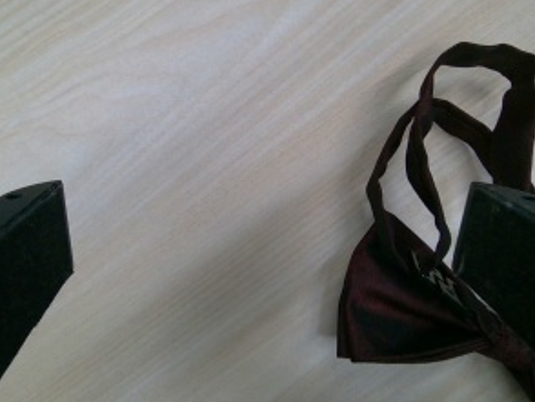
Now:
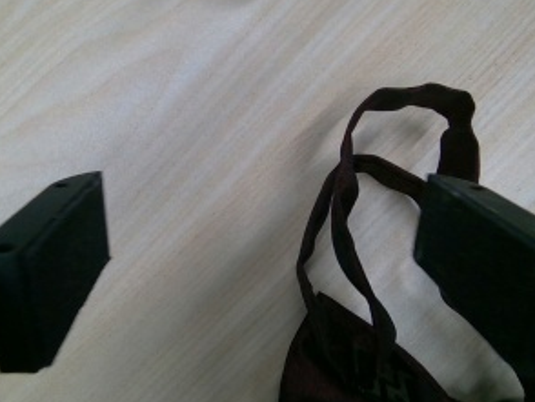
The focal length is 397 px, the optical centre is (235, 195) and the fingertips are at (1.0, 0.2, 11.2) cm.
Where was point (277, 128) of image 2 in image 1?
[361, 73]
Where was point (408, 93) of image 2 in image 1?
[483, 51]
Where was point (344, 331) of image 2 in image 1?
[405, 244]
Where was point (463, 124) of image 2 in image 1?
[526, 81]
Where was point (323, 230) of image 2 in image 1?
[397, 154]
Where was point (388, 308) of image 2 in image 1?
[453, 227]
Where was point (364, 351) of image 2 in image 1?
[424, 256]
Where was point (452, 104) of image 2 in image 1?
[518, 67]
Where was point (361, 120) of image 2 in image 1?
[437, 72]
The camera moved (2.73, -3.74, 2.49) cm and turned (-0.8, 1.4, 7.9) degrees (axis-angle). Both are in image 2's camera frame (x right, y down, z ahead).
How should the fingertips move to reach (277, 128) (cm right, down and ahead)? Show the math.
Same point in image 1: (361, 73)
Lens distortion: small
Corrected for the turn = (361, 73) rotated by (0.8, -1.4, -7.9) degrees = (333, 52)
Disparity in y = 52 − 128 = -76 px
Pixels from centre = 52 − 195 = -143 px
Depth = (focal length × move down − pixels from centre × move ahead) / disparity = (397 × (-3.74) − (-143) × 2.49) / (-76) = (-1484.78 − (-356.07)) / (-76) = -1128.71 / (-76) = 14.9 cm
Right of the camera = (x − centre x) × depth / focal length = (277 − 235) × 14.9 / 397 = 1.6 cm
Down from the camera = (y − centre y) × depth / focal length = (128 − 195) × 14.9 / 397 = -2.5 cm
Offset = (right, down, depth) − fingertips = (1.6, -2.5, 14.9) − (1.0, 0.2, 11.2) = (0.6, -2.7, 3.7) cm
Is that point where the fingertips would close? no
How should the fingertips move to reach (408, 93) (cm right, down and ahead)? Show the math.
Same point in image 1: (483, 51)
Lens distortion: small
Corrected for the turn = (483, 51) rotated by (0.8, -1.4, -7.9) degrees = (449, 15)
Disparity in y = 15 − 93 = -78 px
Pixels from centre = 15 − 195 = -180 px
Depth = (focal length × move down − pixels from centre × move ahead) / disparity = (397 × (-3.74) − (-180) × 2.49) / (-78) = (-1484.78 − (-448.2)) / (-78) = -1036.58 / (-78) = 13.3 cm
Right of the camera = (x − centre x) × depth / focal length = (408 − 235) × 13.3 / 397 = 5.8 cm
Down from the camera = (y − centre y) × depth / focal length = (93 − 195) × 13.3 / 397 = -3.4 cm
Offset = (right, down, depth) − fingertips = (5.8, -3.4, 13.3) − (1.0, 0.2, 11.2) = (4.8, -3.6, 2.1) cm
Is that point where the fingertips would close? no
